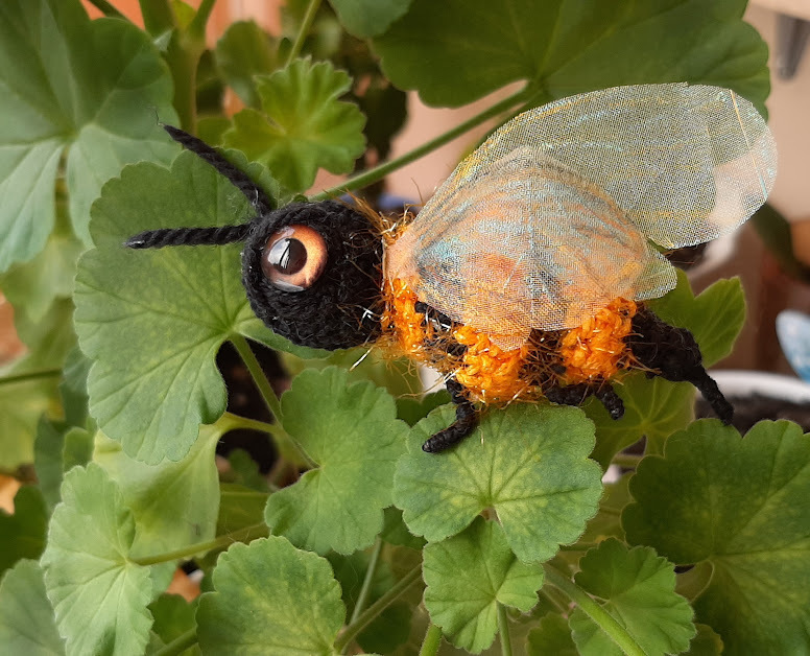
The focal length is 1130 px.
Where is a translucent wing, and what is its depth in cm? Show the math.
Position in the image: (584, 206)
Endpoints: (389, 275), (762, 124)
Apparent size = sqrt((762 - 389)^2 + (275 - 124)^2) = 402 px
Physical size ≈ 6.2 cm
Depth = focal length * physical size / apparent size = 1130 * 6.2 / 402 = 17.4 cm
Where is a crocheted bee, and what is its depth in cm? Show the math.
Position in the image: (518, 251)
Endpoints: (132, 246), (768, 188)
Apparent size = sqrt((768 - 132)^2 + (246 - 188)^2) = 639 px
Physical size ≈ 9.9 cm
Depth = focal length * physical size / apparent size = 1130 * 9.9 / 639 = 17.5 cm
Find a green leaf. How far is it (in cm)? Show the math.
Position in the image: (161, 307)
Endpoints: (148, 462), (184, 153)
Apparent size = sqrt((184 - 148)^2 + (462 - 153)^2) = 311 px
Physical size ≈ 5.5 cm
Depth = focal length * physical size / apparent size = 1130 * 5.5 / 311 = 20.0 cm
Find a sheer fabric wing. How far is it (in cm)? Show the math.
Position in the image: (654, 156)
Endpoints: (498, 131), (773, 174)
Apparent size = sqrt((773 - 498)^2 + (174 - 131)^2) = 278 px
Physical size ≈ 4.3 cm
Depth = focal length * physical size / apparent size = 1130 * 4.3 / 278 = 17.5 cm
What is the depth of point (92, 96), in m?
0.220
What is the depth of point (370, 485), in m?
0.191
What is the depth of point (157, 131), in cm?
21.8
